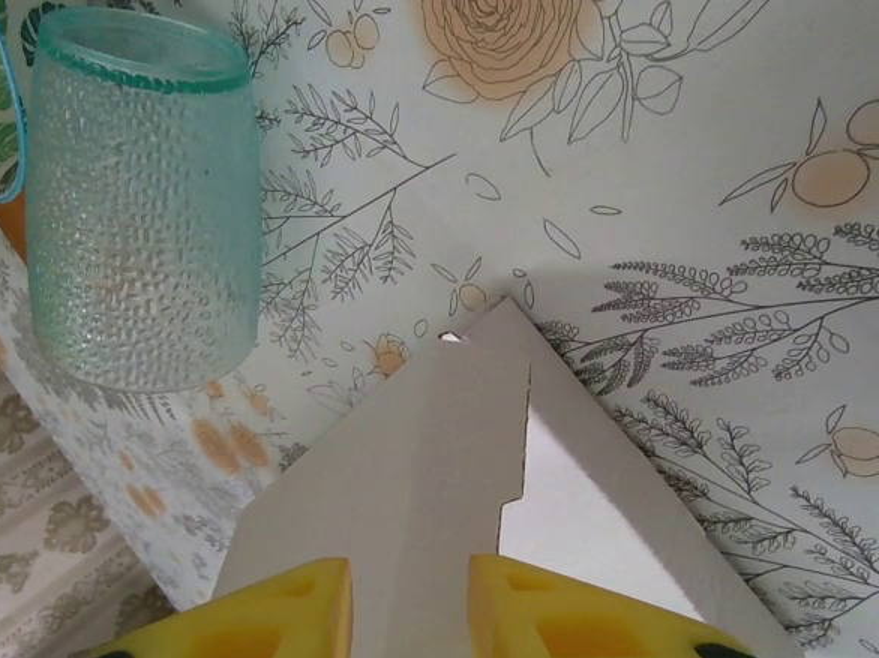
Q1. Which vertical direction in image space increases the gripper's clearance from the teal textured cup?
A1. down

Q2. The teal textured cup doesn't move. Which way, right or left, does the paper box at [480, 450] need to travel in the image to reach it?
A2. left

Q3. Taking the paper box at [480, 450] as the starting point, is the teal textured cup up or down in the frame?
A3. up

